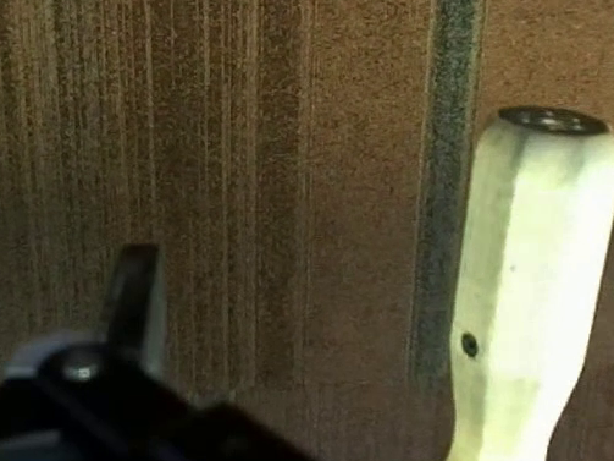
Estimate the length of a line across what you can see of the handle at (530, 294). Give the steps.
Actual size: about 3.4 cm
Edge pixels: (457, 285), (596, 303)
Size in pixels = sqrt((596 - 457)^2 + (303 - 285)^2) = 140 px
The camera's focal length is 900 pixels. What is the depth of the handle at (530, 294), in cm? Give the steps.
Depth = focal length * actual size / size in pixels = 900 * 3.4 / 140 = 21.9 cm
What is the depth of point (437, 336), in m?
1.172
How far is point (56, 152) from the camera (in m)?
1.011
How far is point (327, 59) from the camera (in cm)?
101.9
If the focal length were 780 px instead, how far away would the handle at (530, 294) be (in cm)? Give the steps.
Depth = focal length * actual size / size in pixels = 780 * 3.4 / 140 = 18.9 cm
